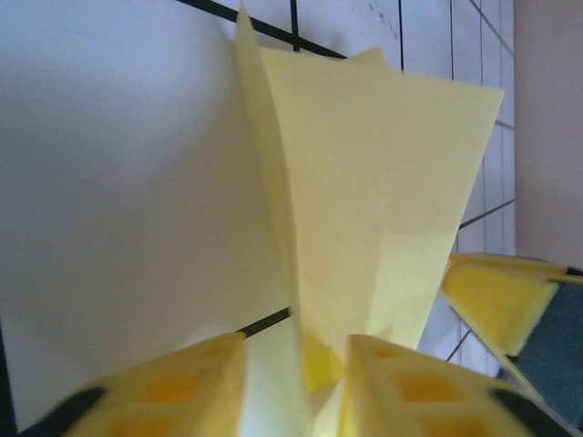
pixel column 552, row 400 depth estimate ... 14 cm
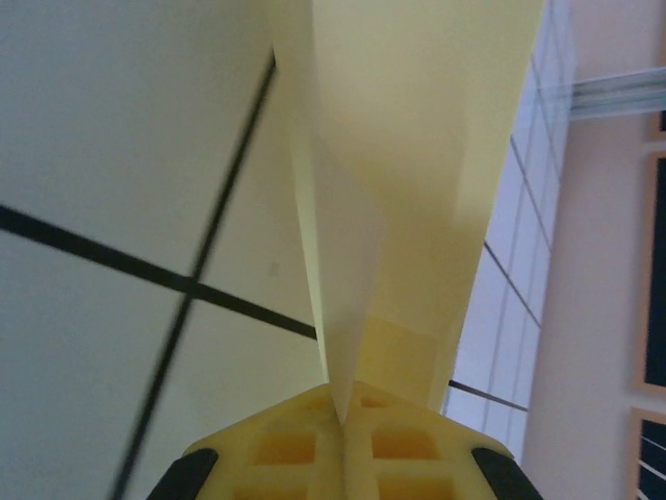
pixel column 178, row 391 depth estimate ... 10 cm
